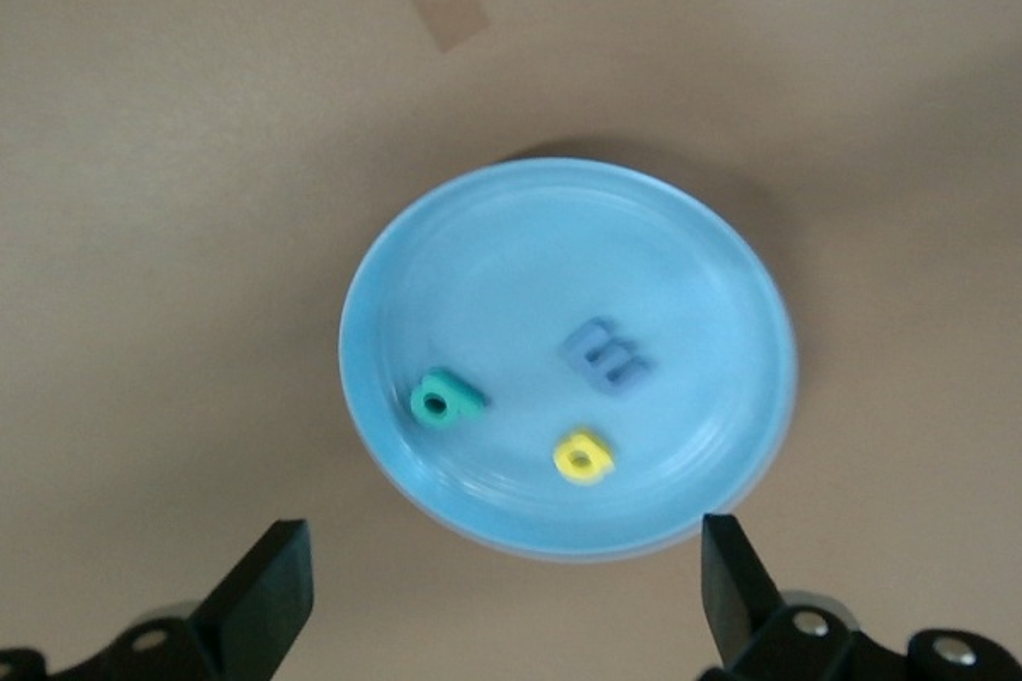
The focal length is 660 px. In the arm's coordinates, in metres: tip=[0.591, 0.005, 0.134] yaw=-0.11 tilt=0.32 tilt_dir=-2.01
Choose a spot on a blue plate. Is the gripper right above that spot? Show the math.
Blue plate: pixel (577, 296)
Where the gripper would land: (561, 296)
Gap right in the picture ≈ 0.007 m
Gap up in the picture ≈ 0.001 m
Picture right, in the arm's axes = (cos(yaw), sin(yaw)) = (cos(-0.11), sin(-0.11)) = (0.994, -0.110)
Picture up, in the arm's axes = (-sin(yaw), cos(yaw)) = (0.110, 0.994)
Move = gap right × picture right + gap up × picture up = 0.007 × (0.994, -0.110) + 0.001 × (0.110, 0.994) = (0.007, 0.000) m
Target = tip + move = (0.591, 0.005) + (0.007, 0.000) = (0.598, 0.005) m
Length of the move = √(0.007² + 0.000²) = 0.007 m
Lined up (within 0.02 m)? 0.007 < 0.02, so yes
